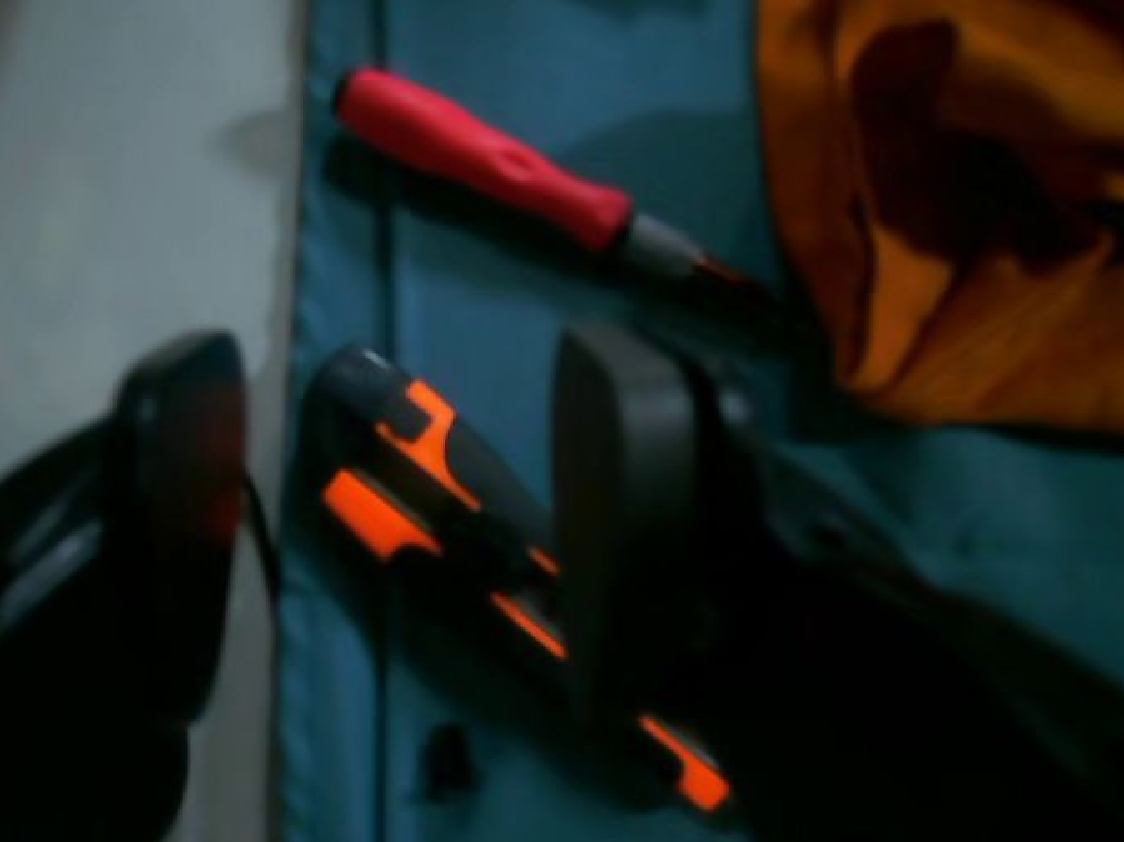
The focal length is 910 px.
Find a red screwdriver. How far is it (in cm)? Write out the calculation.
Position in the image: (398, 113)
Endpoints: (339, 88), (778, 307)
Size in the image = √((778 − 339)² + (307 − 88)²) = 491 px
Real size ≈ 12.7 cm
Depth = focal length × real size / size in the image = 910 × 12.7 / 491 = 23.5 cm
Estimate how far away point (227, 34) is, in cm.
25.2
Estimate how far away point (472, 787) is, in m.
0.233
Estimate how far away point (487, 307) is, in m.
0.244
